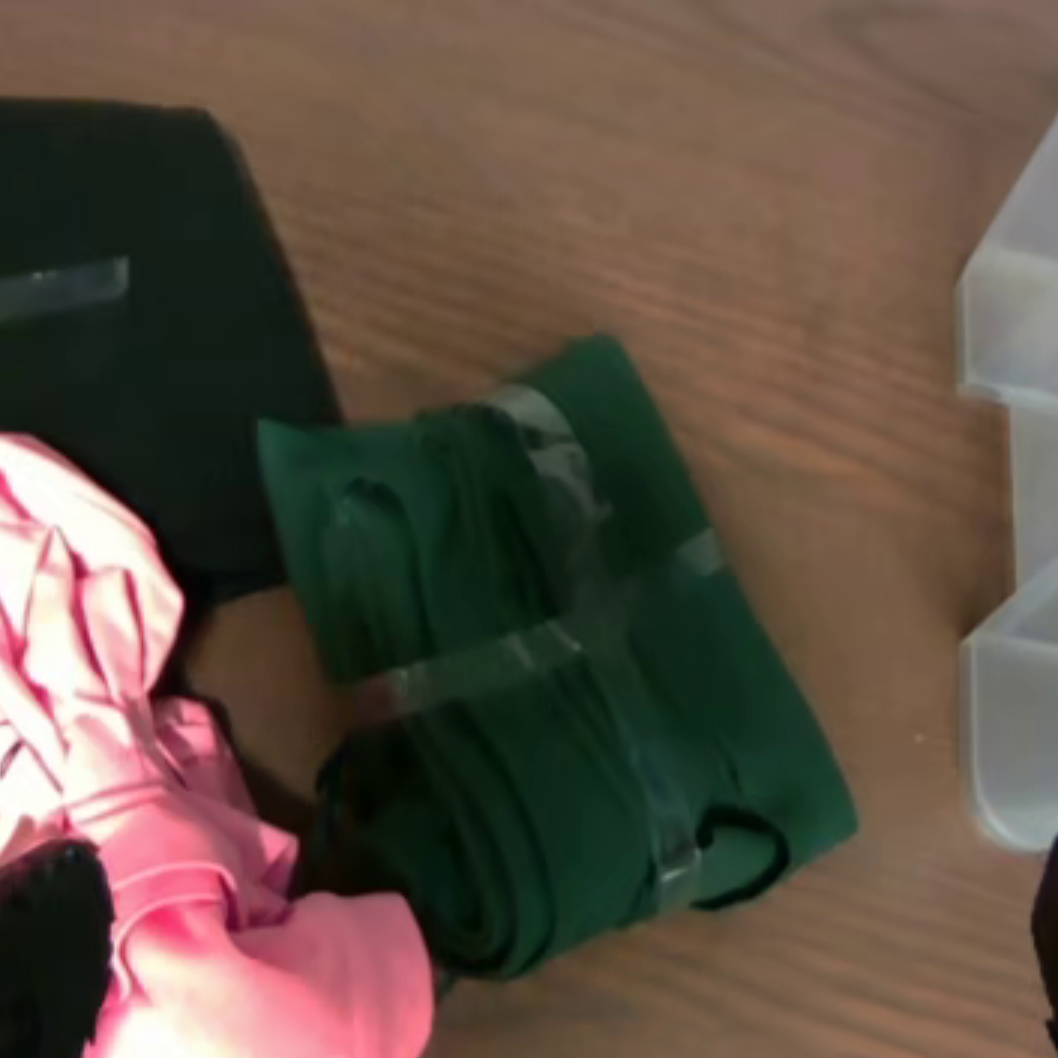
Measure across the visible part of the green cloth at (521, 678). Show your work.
Physical size ≈ 14.9 cm
Opposite edges: (431, 411), (605, 928)
Size in pixels = sqrt((605 - 431)^2 + (928 - 411)^2) = 545 px
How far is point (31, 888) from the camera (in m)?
0.082
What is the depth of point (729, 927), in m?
0.287
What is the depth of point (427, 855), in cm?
23.9
